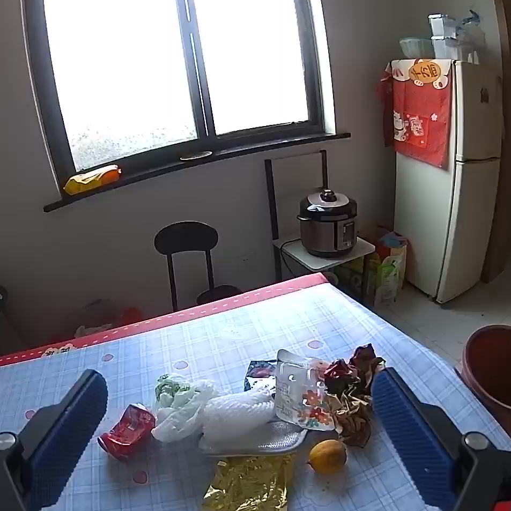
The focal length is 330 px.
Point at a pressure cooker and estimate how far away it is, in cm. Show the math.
Pixel: (326, 224)
Opposite edges: (299, 223), (355, 223)
Apparent size = 355 - 299 = 56 px
True size ≈ 25.7 cm
Depth = focal length × true size / apparent size = 330 × 25.7 / 56 = 151.4 cm
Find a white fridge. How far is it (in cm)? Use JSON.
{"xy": [449, 172], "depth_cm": 135.6}
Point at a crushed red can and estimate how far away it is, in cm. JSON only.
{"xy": [127, 431], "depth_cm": 48.0}
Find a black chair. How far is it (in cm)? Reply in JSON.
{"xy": [186, 237], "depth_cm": 121.7}
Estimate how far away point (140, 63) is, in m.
1.225
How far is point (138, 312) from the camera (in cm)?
158.7
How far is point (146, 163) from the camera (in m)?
1.434
